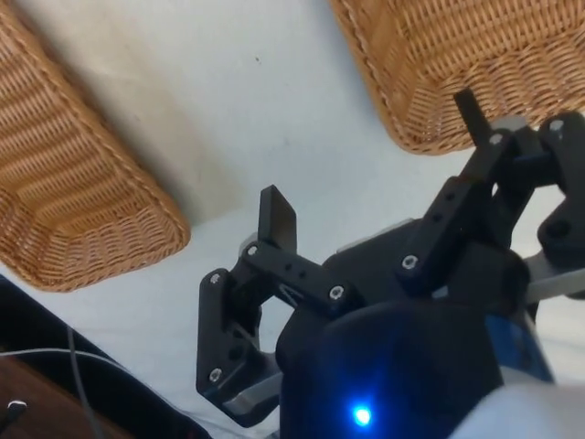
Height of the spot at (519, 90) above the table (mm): 35
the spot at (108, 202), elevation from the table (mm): 18
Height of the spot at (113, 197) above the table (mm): 18
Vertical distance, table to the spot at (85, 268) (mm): 54
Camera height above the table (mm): 409
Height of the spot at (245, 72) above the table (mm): 0
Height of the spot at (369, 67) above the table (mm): 62
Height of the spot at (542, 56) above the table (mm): 16
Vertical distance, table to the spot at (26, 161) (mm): 16
